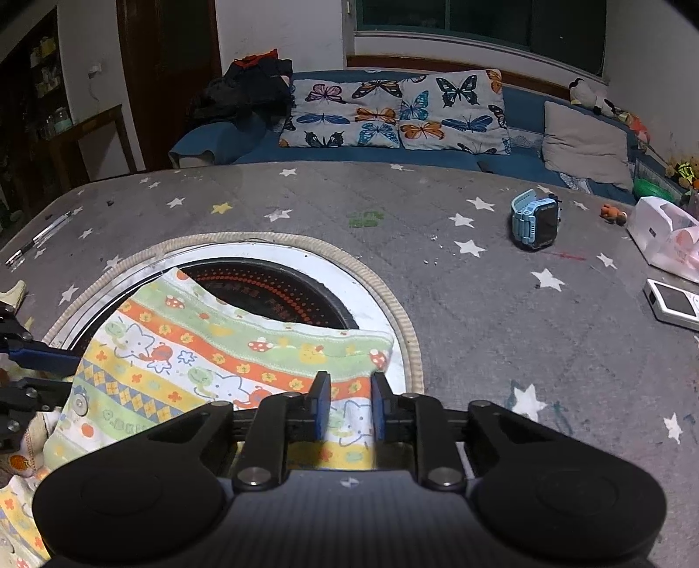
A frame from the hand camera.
Would the spot at [600, 397] be more than 0.09 m from the camera in this shot? (Y/N) Answer: Y.
Would the spot at [547, 69] be more than 3 m from the camera in this shot? (Y/N) Answer: N.
Would the spot at [542, 223] be more than 0.6 m from the camera in this shot? (Y/N) Answer: N.
Would the spot at [569, 256] be more than 0.1 m from the camera in this shot? (Y/N) Answer: Y.
Would the spot at [340, 247] be more than 0.16 m from the camera in this shot? (Y/N) Answer: Y.
Would the spot at [504, 60] be more than 0.7 m from the camera in this shot? (Y/N) Answer: Y.
Distance of the spot at [547, 69] relative to the spot at [340, 247], in m? Answer: ~2.53 m.
